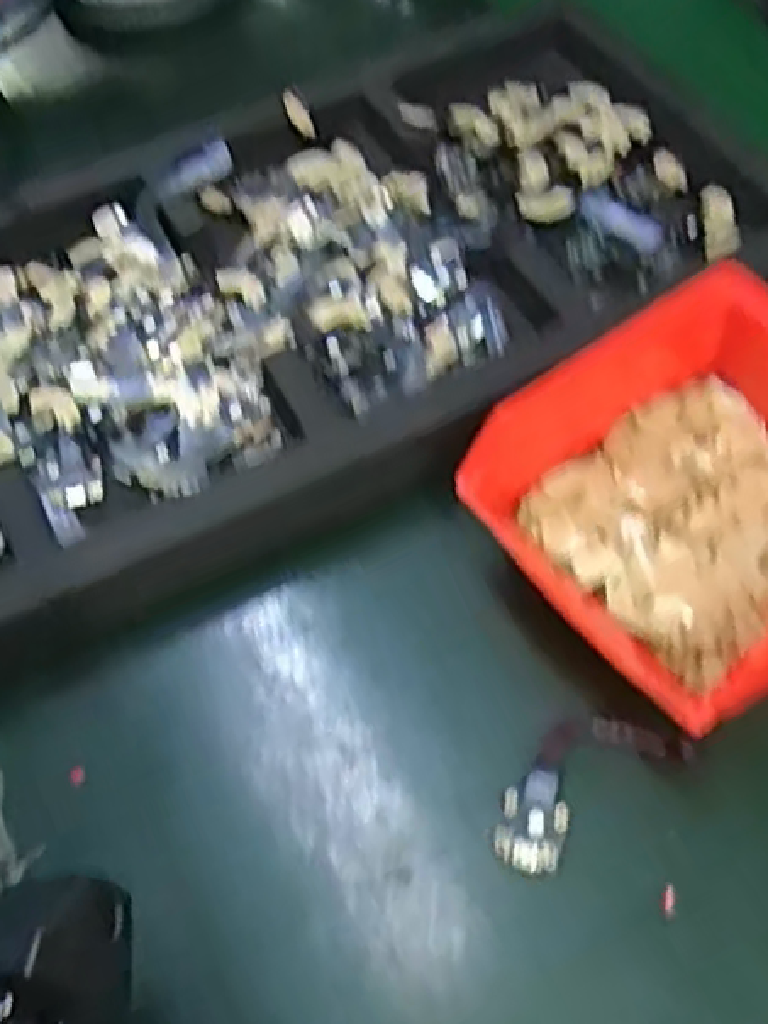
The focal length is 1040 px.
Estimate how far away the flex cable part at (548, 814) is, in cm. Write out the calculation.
Endpoints: (497, 858), (651, 730)
Physical span ≈ 6.7 cm
Span in the image = √((651 - 497)² + (858 - 730)²) = 200 px
Depth = focal length · physical span / span in the image = 1040 · 6.7 / 200 = 34.8 cm
